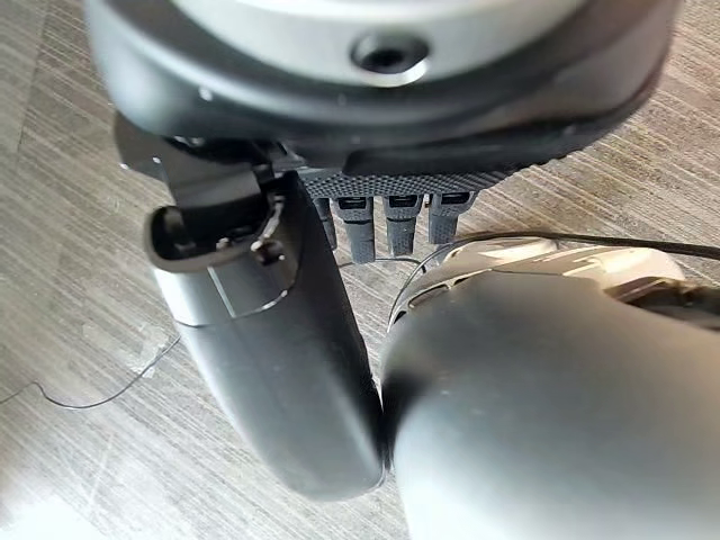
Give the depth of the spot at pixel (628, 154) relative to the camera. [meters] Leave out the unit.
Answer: 0.484
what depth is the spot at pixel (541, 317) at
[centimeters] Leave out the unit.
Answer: 10.4
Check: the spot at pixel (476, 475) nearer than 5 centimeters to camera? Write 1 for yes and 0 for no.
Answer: 0
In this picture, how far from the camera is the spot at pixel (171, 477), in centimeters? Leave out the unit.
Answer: 81.4
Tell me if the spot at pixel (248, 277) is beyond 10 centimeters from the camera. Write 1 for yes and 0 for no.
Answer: 0
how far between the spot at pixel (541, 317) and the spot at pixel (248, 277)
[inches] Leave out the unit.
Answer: 3.6
